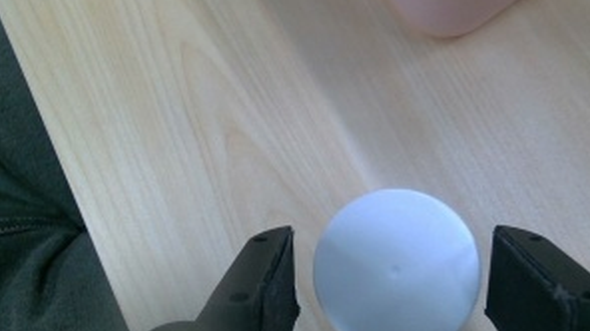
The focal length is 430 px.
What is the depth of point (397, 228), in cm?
8.9
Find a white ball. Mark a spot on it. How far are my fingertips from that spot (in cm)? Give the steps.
Where the fingertips would meet: pixel (388, 257), depth ≈ 11.2 cm
White ball: pixel (397, 264), depth ≈ 8.8 cm
Ahead = object depth - fingertip depth = 8.8 - 11.2 = -2.4 cm
Right of the fingertips ≈ 0.0 cm
Down from the fingertips ≈ 0.0 cm
Total distance = √(ahead² + right² + down²) = √((-2.4)² + 0.0² + 0.0²) = 2.4 cm
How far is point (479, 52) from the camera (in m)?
0.162
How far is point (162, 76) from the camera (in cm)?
17.9
